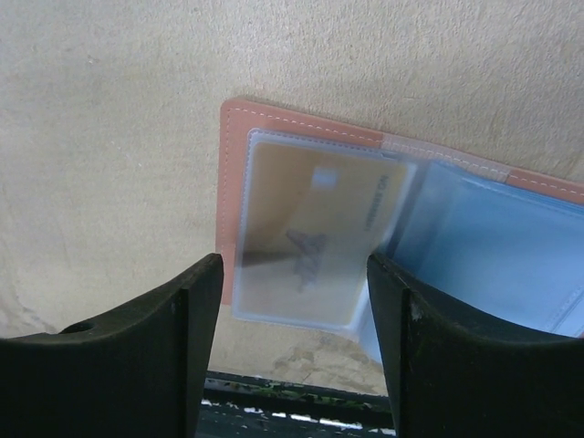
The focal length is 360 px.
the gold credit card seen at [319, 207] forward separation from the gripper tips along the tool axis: 1.5 centimeters
